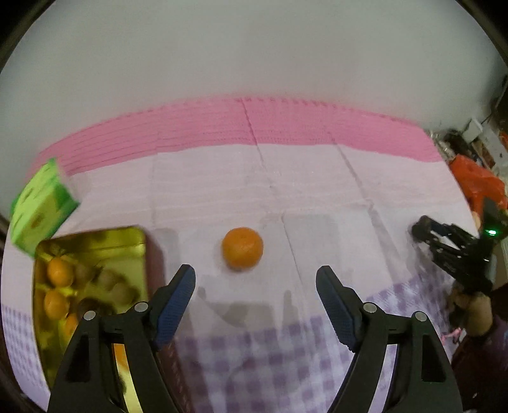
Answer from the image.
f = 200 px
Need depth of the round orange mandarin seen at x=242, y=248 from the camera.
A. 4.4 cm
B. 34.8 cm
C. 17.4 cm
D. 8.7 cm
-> C. 17.4 cm
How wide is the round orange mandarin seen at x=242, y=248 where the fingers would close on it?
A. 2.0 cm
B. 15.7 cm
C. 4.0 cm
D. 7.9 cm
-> C. 4.0 cm
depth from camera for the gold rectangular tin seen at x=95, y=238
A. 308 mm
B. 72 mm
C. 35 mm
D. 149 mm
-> D. 149 mm
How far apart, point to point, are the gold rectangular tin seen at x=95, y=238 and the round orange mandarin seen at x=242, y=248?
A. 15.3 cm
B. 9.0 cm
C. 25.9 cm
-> A. 15.3 cm
